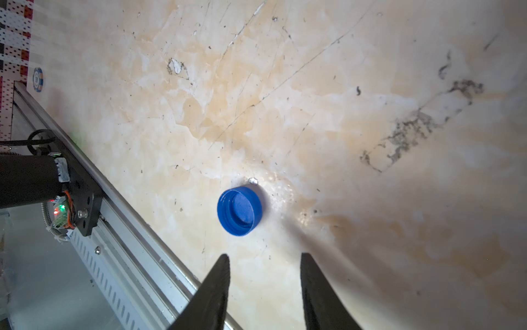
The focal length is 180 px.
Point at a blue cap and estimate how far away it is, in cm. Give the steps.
Pixel: (239, 211)
Opposite edges: (217, 217), (261, 205)
Apparent span = sqrt((261 - 217)^2 + (217 - 205)^2) = 46 px
Physical span: about 3.5 cm
Distance = focal length * physical span / apparent span = 180 * 3.5 / 46 = 13.7 cm
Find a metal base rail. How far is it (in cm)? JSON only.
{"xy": [114, 217], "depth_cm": 23.1}
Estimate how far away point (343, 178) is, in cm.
11.1
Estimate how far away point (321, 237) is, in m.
0.12
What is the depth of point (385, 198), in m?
0.10
